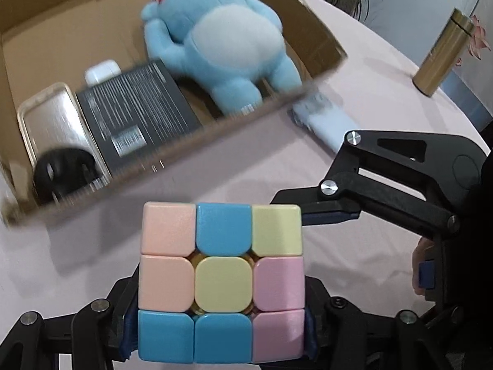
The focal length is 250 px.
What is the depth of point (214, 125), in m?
0.198
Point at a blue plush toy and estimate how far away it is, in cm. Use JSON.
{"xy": [230, 47], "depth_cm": 22.0}
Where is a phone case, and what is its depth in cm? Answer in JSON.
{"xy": [56, 122], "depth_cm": 22.9}
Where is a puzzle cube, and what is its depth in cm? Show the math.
Pixel: (219, 283)
Edge pixels: (194, 284), (252, 284)
Size in pixels = 252 − 194 = 58 px
Actual size ≈ 1.8 cm
Distance = focal length × actual size ÷ size in pixels = 250 × 1.8 ÷ 58 = 7.8 cm
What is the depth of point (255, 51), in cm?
22.7
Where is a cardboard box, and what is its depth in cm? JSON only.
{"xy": [317, 35], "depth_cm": 28.7}
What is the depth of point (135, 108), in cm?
21.3
